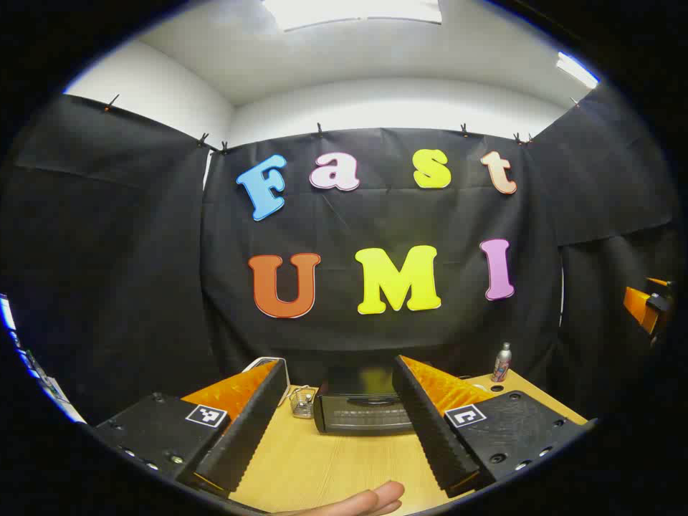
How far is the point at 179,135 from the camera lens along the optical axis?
725 mm

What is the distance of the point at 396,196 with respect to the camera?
953 millimetres

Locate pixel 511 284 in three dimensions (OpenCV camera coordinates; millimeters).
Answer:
(772, 132, 846)

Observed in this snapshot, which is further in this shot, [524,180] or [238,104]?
[238,104]

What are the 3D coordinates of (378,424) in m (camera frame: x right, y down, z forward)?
(0.089, 0.491, 0.441)

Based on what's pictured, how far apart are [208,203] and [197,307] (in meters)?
0.56

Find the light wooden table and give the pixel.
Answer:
[317, 466]

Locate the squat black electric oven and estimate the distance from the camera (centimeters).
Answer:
(364,412), 44.3 centimeters

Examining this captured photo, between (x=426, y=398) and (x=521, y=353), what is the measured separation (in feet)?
3.97

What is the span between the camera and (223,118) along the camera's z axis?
141.6cm

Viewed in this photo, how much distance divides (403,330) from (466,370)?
412 millimetres

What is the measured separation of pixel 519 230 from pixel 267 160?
1.28 meters

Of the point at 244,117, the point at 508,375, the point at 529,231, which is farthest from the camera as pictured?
the point at 244,117

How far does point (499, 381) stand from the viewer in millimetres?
616

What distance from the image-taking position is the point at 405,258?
36.61 inches

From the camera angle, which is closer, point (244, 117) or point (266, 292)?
point (266, 292)

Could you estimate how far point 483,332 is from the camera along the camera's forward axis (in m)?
0.84

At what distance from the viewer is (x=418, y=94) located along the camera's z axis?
1.33 m

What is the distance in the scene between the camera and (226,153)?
100.1cm
